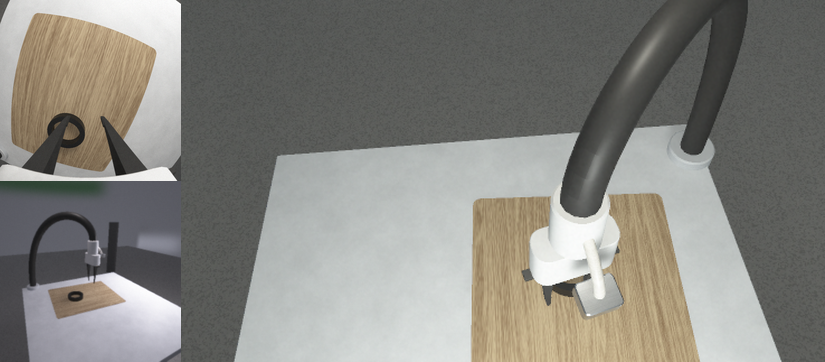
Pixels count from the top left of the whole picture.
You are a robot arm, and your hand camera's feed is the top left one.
Input: Work out how far the spot at [179, 67] is from the camera's viewpoint.
A: 0.573 metres B: 0.056 metres C: 0.122 metres D: 0.265 metres
Output: D
Input: Could you estimate how far the spot at [118, 28] is from the camera?
A: 0.503 metres B: 0.057 metres C: 0.117 metres D: 0.243 metres
Output: D
Input: How far from the camera would you say the spot at [77, 161] is?
A: 0.317 metres B: 0.078 metres C: 0.157 metres D: 0.039 metres
Output: A
Input: What is the range offset of the spot at [178, 160] behind the spot at [154, 115]?
A: 1.872 metres B: 0.859 metres
Output: B
Input: Does the spot at [66, 129] appear closer to the camera than the spot at [122, 41] in this picture?
A: No B: Yes
Output: A
Input: Estimate the true distance between the spot at [77, 161] and the spot at [122, 41].
A: 0.105 metres B: 0.389 metres C: 0.750 metres D: 0.202 metres
Output: B
